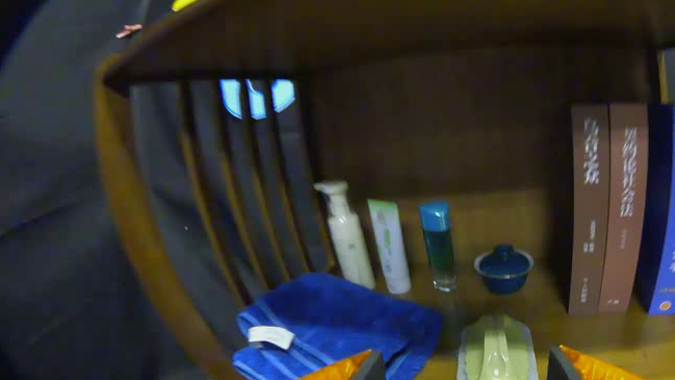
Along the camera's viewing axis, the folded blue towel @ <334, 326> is 12.4 inches out.
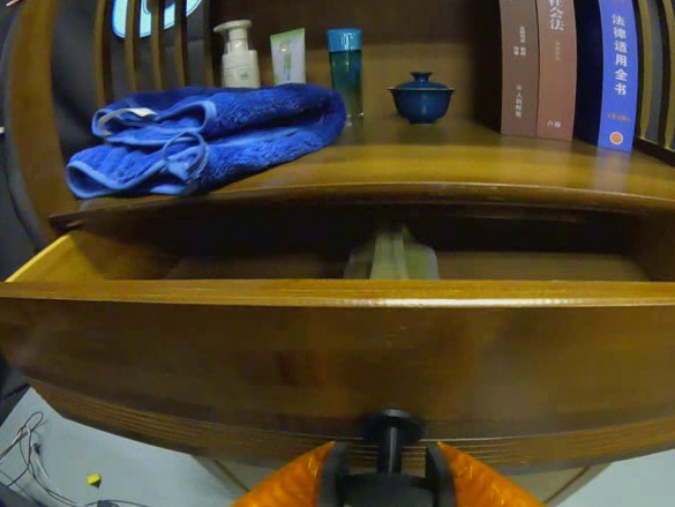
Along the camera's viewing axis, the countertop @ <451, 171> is 8.0 inches out.
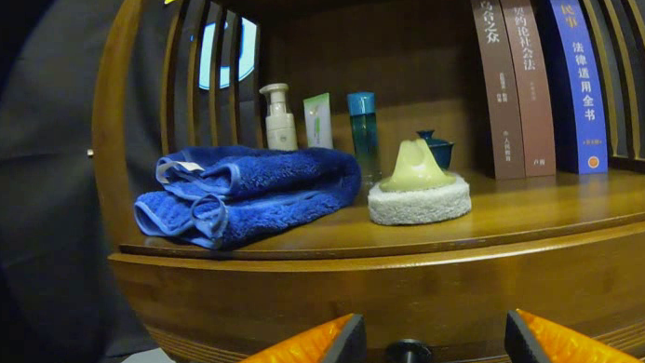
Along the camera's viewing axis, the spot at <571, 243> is 4.2 inches out.
